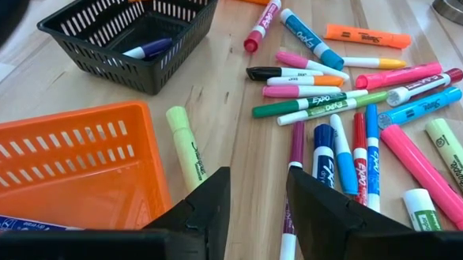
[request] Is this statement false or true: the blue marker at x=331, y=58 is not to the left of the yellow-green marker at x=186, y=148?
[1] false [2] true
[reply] [2] true
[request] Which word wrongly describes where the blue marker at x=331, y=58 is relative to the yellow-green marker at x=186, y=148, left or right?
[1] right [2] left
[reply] [2] left
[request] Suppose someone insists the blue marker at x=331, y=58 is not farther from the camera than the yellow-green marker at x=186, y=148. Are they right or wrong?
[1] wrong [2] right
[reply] [1] wrong
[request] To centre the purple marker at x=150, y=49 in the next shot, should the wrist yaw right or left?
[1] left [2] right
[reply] [1] left
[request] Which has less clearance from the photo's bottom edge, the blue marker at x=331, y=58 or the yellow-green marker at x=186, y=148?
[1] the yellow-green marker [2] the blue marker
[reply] [1] the yellow-green marker
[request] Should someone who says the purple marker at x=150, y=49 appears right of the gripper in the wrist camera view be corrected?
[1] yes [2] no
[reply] [1] yes
